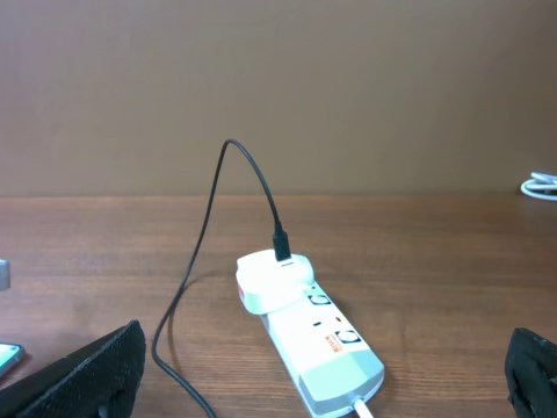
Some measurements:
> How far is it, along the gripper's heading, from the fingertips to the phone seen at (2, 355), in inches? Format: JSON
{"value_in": 6.5}
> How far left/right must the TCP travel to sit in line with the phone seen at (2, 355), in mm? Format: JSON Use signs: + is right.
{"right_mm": -280}
